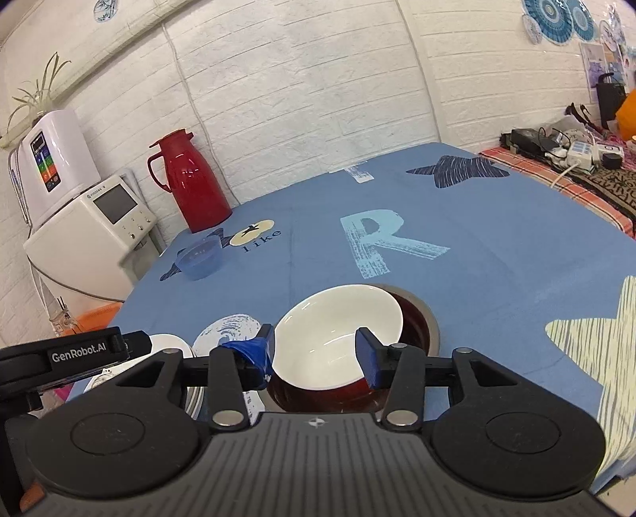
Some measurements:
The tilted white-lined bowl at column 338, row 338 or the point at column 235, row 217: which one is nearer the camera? tilted white-lined bowl at column 338, row 338
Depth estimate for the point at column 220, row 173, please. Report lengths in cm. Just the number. 84.9
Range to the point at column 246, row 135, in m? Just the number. 0.801
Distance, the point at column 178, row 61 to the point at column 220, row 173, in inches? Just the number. 15.4
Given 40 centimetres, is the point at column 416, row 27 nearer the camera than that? nope
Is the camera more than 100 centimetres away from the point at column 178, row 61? nope
